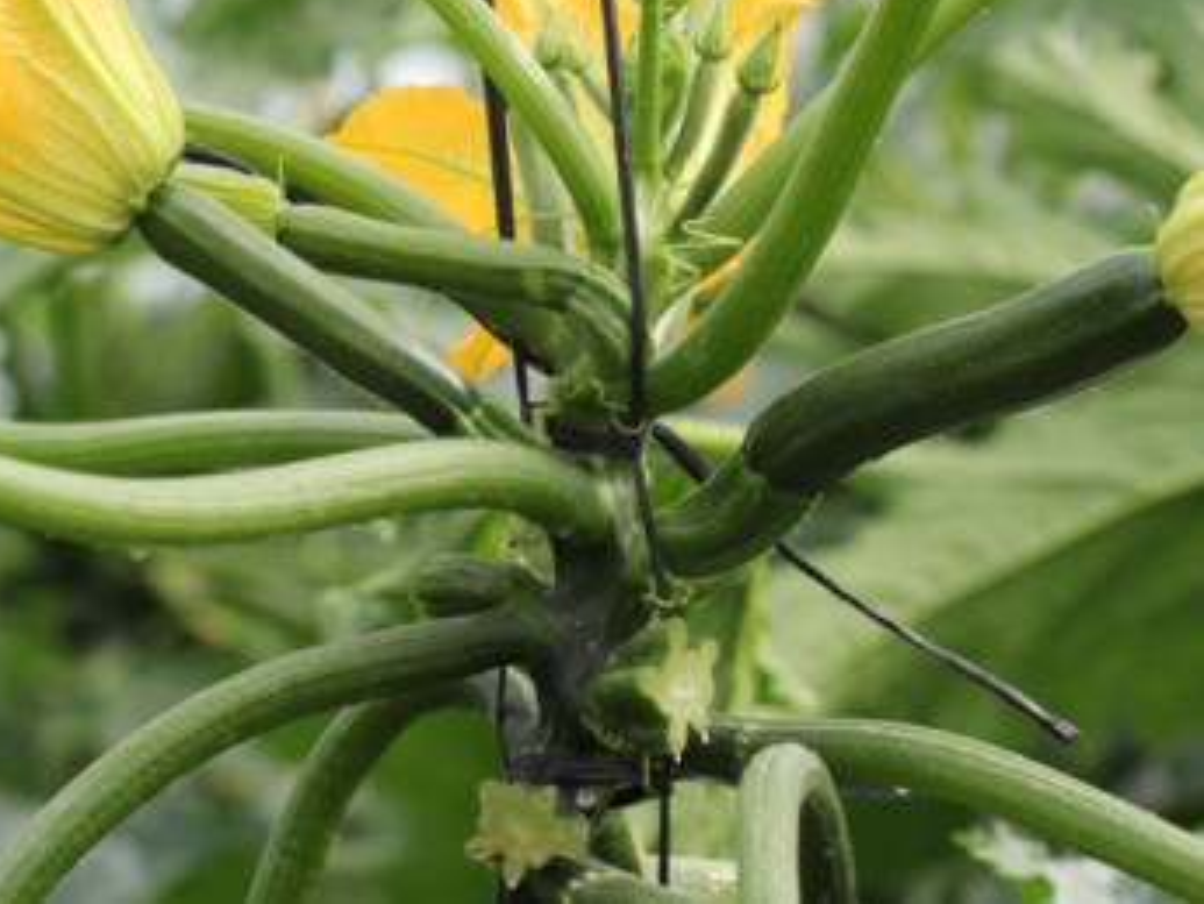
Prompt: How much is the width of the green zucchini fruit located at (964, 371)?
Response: ~0.1 feet

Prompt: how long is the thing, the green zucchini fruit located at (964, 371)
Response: ~0.4 feet

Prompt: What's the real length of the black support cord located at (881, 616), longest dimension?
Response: ~0.5 feet

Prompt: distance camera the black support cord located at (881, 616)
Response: ~4.5 feet

